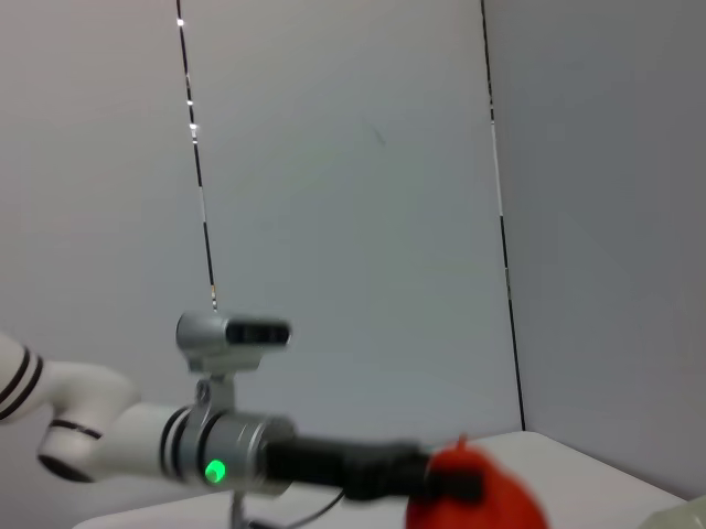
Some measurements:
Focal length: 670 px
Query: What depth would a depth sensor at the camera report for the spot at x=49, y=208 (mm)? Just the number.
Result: 778
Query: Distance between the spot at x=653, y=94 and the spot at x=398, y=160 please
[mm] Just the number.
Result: 337
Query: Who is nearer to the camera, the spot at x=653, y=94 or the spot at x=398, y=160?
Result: spot at x=653, y=94
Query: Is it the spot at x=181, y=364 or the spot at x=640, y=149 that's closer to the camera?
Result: spot at x=640, y=149
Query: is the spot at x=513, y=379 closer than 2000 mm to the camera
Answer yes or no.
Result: Yes
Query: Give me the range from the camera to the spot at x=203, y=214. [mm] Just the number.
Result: 827
